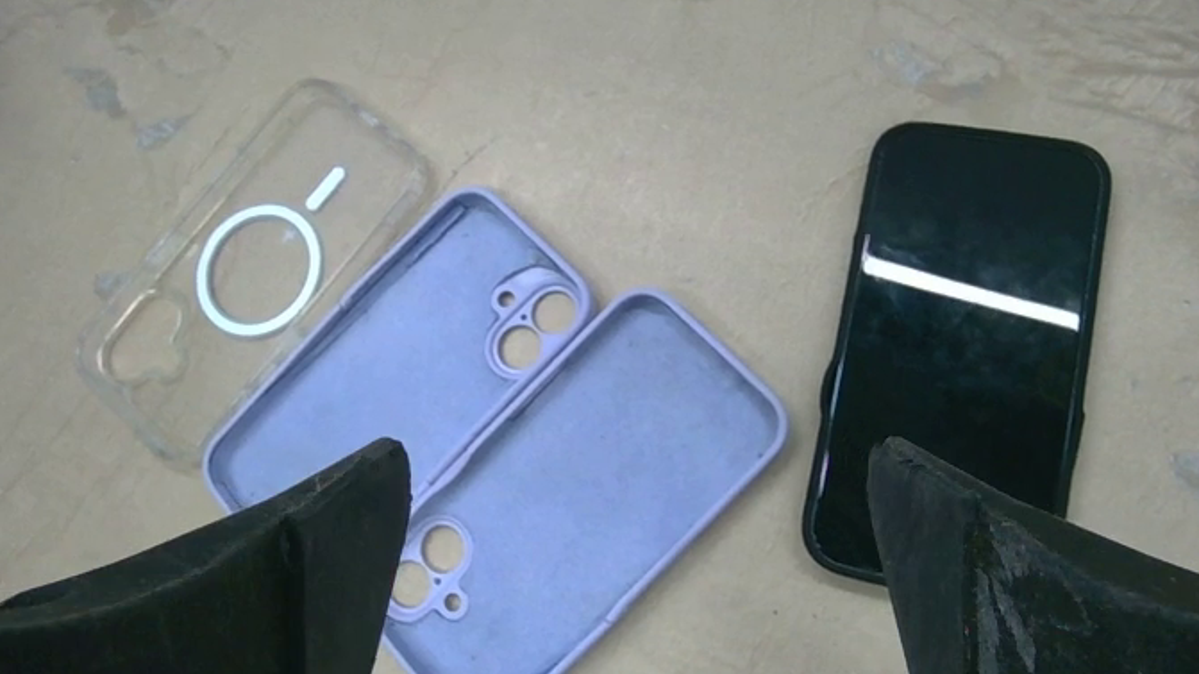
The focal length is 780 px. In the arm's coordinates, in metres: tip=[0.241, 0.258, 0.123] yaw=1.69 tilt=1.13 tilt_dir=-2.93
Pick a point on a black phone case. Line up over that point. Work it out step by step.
Black phone case: at (830, 564)
Where the gripper would land: (711, 496)
Offset right in the image: about 0.038 m
Offset up in the image: about -0.023 m
Image right, in the arm's axes = (cos(yaw), sin(yaw)) = (cos(1.69), sin(1.69)) = (-0.119, 0.993)
Image up, in the arm's axes = (-sin(yaw), cos(yaw)) = (-0.993, -0.119)
Move = offset right * image right + offset up * image up = 0.038 * (-0.119, 0.993) + (-0.023) * (-0.993, -0.119) = (0.018, 0.040) m
Goal = tip + move = (0.241, 0.258) + (0.018, 0.040) = (0.259, 0.298) m
Distance to move = sqrt(0.018^2 + 0.040^2) = 0.044 m
Lined up already (within 0.02 m)? 0.044 >= 0.02, so no
